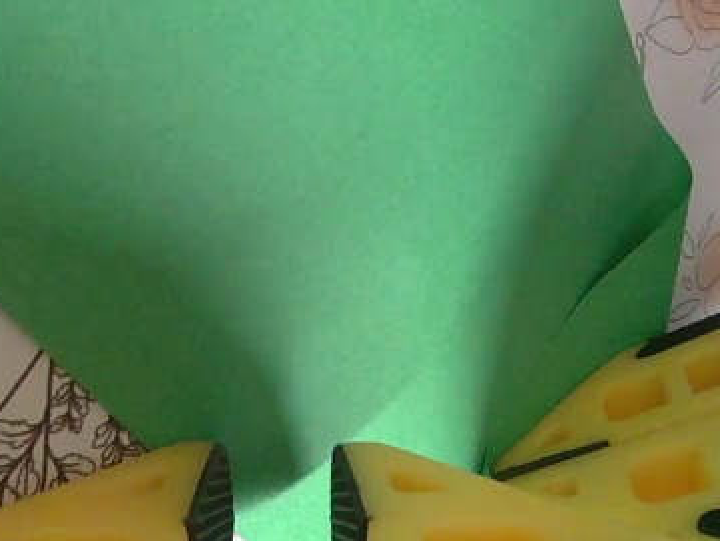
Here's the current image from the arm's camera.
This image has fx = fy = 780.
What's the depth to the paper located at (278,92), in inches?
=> The depth is 3.3 in.
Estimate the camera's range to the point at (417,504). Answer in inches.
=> Roughly 3.0 in.
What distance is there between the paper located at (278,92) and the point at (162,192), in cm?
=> Looks like 1.7 cm.
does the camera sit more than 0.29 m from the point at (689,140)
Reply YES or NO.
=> NO
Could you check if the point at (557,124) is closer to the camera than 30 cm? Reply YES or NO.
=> YES
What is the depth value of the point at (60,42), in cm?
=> I'd say 6.8 cm.
